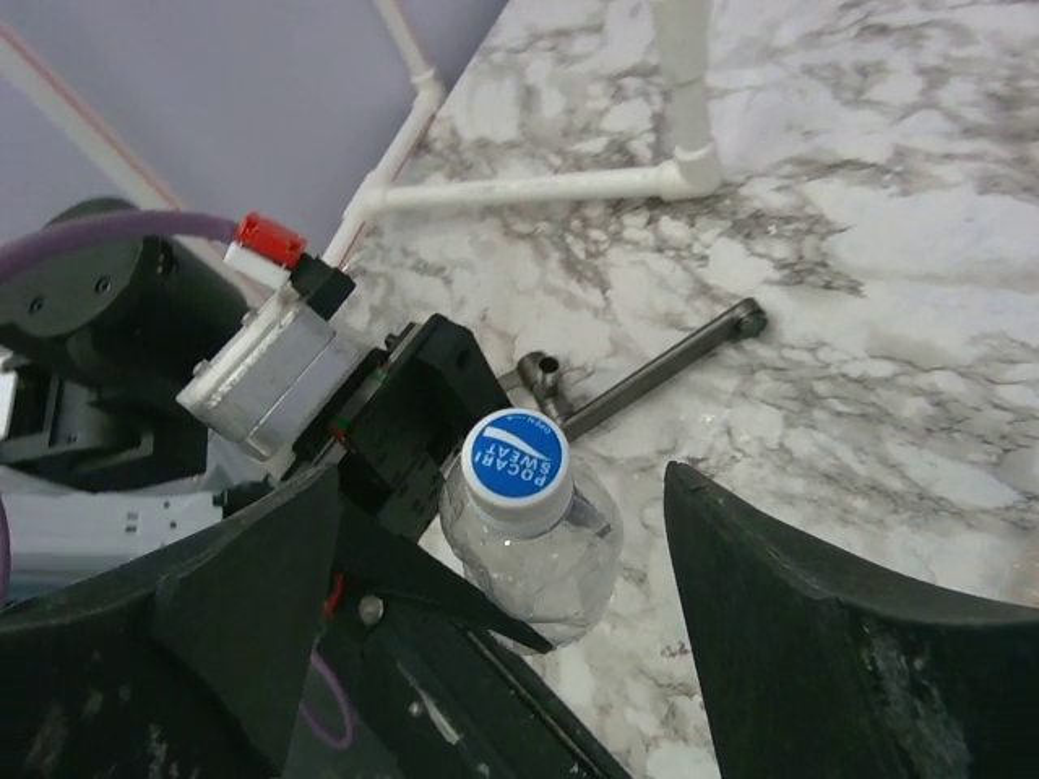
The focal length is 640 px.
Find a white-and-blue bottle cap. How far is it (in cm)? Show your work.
Location: (517, 450)
Edge pixels: (509, 409), (524, 536)
Apparent size = sqrt((524 - 509)**2 + (536 - 409)**2) = 128 px
Physical size ~ 3.5 cm
Distance = focal length * physical size / apparent size = 640 * 3.5 / 128 = 17.5 cm
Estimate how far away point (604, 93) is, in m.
0.645
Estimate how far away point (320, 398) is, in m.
0.182
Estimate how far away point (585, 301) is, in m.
0.585
